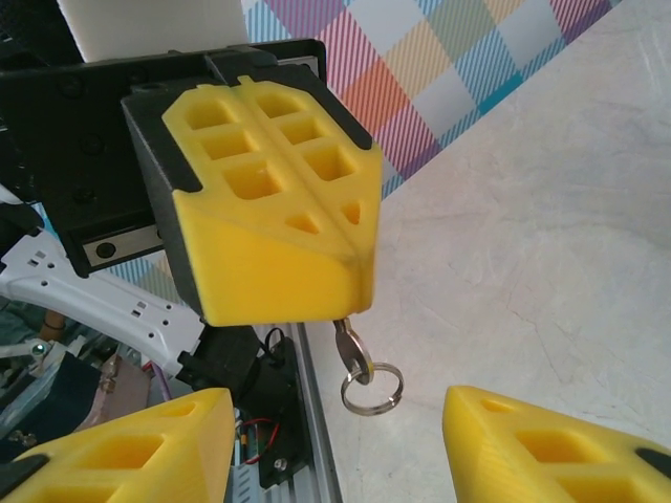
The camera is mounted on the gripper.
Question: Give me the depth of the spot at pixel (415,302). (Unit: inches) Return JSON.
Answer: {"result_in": 18.9}

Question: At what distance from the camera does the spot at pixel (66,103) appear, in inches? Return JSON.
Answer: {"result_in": 4.1}

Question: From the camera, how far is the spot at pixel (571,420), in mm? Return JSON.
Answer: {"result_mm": 72}

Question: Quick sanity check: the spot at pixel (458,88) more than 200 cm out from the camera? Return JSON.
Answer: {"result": false}

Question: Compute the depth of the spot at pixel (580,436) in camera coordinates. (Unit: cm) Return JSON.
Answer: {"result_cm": 6.7}

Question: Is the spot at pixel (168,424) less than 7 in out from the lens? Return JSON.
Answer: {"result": true}

